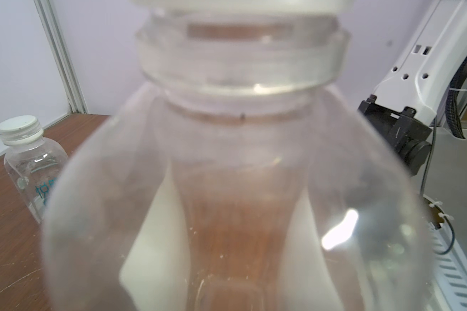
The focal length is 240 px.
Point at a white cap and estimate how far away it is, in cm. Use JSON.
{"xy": [20, 130], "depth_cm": 26.2}
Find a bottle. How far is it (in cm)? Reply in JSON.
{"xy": [36, 157], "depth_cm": 28.0}
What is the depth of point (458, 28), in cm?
25.9
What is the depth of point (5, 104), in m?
0.546
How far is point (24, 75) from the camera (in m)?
0.575
